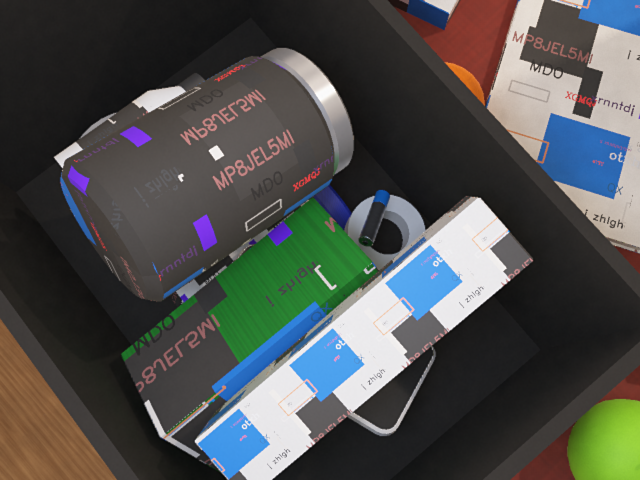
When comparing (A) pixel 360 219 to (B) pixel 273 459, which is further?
(A) pixel 360 219

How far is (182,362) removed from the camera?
0.435 m

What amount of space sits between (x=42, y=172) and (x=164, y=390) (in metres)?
0.271

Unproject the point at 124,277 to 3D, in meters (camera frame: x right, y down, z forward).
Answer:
(-0.103, 0.020, 0.394)

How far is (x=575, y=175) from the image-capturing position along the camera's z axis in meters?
0.596

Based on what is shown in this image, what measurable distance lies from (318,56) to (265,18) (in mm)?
80

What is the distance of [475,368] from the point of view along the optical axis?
1.897ft

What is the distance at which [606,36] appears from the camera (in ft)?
2.035

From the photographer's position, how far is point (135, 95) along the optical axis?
616mm

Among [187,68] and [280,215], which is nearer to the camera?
[280,215]

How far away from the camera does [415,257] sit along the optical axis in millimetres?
360

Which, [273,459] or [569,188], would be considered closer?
[273,459]

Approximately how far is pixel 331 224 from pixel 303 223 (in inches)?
0.76

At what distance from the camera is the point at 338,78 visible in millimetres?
547

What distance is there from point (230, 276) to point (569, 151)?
12.07 inches

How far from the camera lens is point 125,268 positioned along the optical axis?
0.379 metres

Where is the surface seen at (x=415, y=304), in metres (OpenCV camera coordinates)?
(0.046, 0.031, 0.362)
